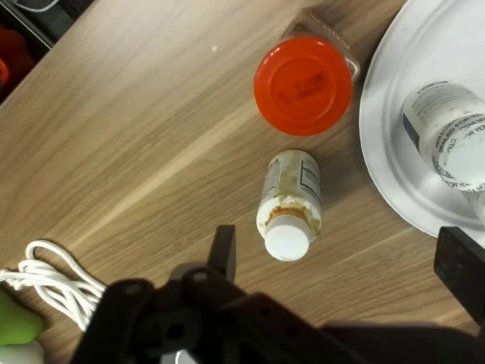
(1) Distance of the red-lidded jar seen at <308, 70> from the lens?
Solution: Depth: 162 mm.
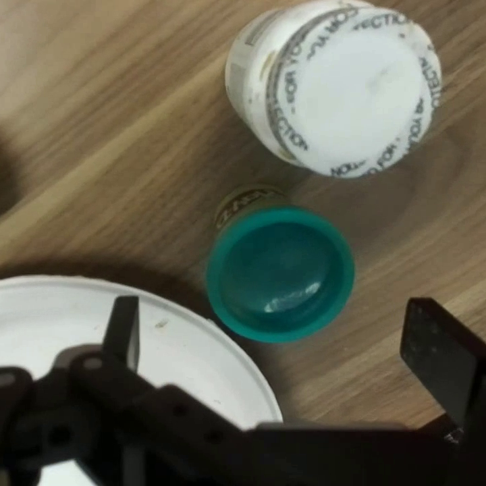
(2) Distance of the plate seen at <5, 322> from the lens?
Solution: Depth: 227 mm.
